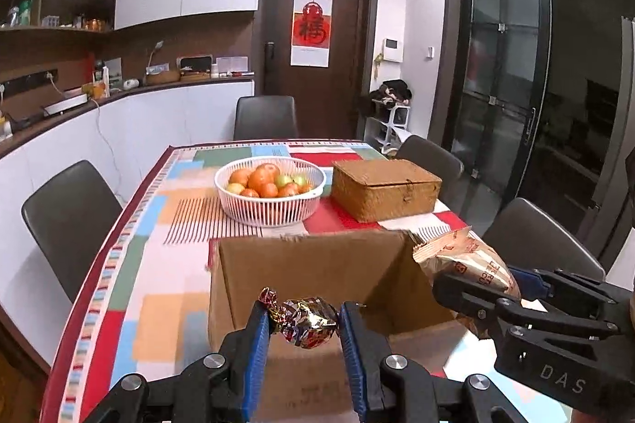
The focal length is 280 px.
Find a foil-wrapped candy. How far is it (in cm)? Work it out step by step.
Position in the image: (306, 322)
Opposite edges: (292, 343), (301, 298)
Apparent size = sqrt((301 - 292)^2 + (343 - 298)^2) = 46 px
Physical size: about 2.1 cm
Distance = focal length * physical size / apparent size = 280 * 2.1 / 46 = 12.8 cm
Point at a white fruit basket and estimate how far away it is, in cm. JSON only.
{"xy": [248, 211], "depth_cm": 56.1}
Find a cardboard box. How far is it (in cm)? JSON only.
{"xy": [372, 269], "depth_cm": 34.6}
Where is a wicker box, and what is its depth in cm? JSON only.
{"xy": [375, 190], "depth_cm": 57.9}
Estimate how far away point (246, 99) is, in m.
1.57
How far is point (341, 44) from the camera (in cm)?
201.2
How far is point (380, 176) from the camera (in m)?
0.61
